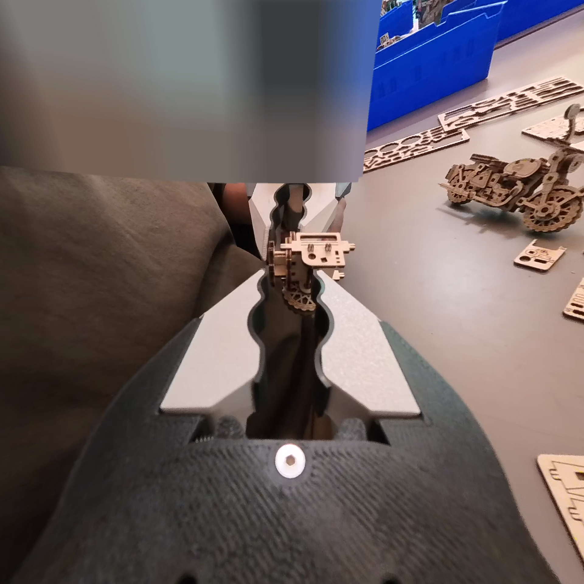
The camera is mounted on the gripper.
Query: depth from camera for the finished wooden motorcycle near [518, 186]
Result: 0.22m.
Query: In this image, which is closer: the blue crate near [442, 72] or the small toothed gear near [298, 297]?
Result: The small toothed gear.
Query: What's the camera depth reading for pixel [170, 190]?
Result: 0.22m.
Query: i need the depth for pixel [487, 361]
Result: 0.17m.
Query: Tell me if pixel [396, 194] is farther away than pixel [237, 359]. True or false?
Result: True.
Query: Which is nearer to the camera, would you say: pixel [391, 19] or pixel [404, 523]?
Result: Pixel [404, 523].
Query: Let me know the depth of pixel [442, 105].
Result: 0.49m.
